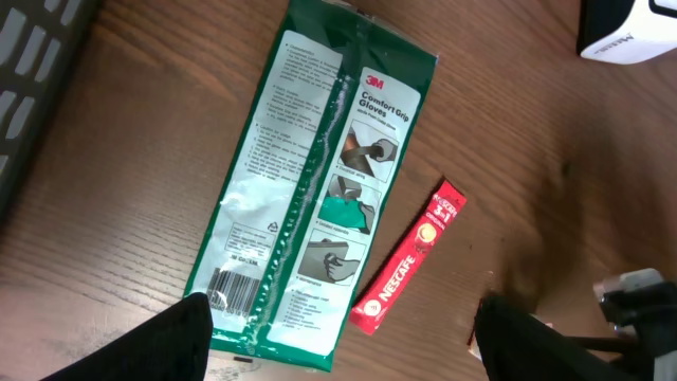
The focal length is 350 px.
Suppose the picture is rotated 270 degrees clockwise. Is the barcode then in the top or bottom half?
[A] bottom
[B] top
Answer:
A
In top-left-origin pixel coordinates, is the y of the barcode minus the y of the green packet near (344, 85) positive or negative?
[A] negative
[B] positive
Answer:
B
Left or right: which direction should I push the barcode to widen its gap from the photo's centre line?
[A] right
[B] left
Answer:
B
